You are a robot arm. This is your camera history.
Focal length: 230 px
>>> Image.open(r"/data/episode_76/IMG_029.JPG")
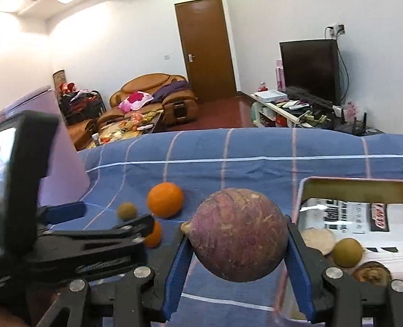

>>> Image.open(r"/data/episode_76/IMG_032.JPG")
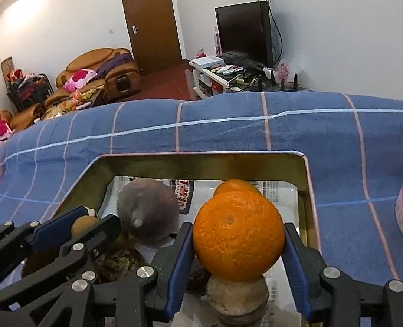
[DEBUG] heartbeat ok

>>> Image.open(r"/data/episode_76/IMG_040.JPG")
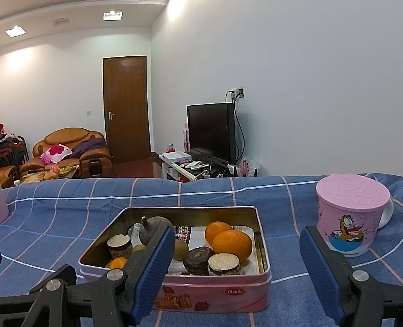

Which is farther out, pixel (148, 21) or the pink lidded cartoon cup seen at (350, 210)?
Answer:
pixel (148, 21)
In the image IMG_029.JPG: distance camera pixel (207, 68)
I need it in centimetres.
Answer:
408.9 cm
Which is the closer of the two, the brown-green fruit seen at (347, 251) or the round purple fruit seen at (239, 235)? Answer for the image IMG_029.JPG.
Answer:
the round purple fruit
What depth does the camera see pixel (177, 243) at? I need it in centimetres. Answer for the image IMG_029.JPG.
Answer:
9.4 cm
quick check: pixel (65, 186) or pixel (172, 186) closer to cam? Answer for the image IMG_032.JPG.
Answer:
pixel (172, 186)
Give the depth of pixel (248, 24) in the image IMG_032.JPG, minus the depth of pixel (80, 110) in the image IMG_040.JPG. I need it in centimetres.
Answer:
-251.2 cm
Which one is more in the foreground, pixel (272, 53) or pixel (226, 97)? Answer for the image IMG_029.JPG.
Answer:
pixel (272, 53)
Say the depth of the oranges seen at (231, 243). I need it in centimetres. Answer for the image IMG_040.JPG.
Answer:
24.6 cm
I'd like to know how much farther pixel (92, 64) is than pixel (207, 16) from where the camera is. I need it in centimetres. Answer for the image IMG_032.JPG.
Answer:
83.1 cm
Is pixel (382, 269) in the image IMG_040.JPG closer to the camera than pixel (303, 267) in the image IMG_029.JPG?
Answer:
no
